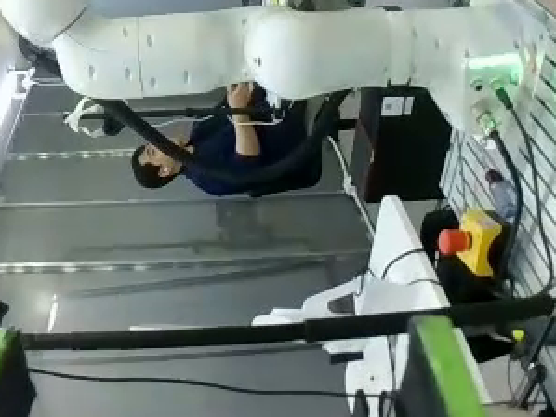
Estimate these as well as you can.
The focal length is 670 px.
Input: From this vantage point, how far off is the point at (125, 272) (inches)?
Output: 159.3
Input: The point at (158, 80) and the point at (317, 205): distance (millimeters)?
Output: 3753
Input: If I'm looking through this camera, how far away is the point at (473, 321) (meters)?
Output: 0.679
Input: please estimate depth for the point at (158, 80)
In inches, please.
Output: 33.6
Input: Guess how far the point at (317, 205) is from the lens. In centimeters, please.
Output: 458.0
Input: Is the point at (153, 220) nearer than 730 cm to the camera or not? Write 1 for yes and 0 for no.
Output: 1
